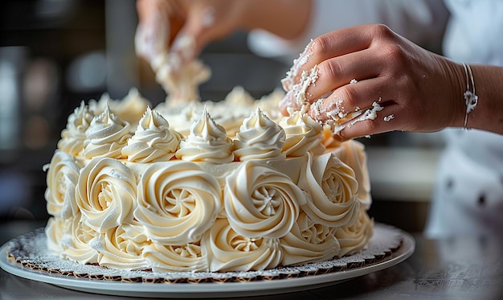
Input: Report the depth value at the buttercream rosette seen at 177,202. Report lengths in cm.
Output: ~69.6 centimeters
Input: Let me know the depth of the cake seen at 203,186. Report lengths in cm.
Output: ~68.9 centimeters
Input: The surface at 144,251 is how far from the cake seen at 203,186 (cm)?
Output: ~6.2 centimeters
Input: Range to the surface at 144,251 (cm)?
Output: ~69.8 centimeters
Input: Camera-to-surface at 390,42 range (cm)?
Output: ~71.7 centimeters
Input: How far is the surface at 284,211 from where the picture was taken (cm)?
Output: ~70.7 centimeters
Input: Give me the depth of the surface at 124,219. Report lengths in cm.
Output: ~70.2 centimeters
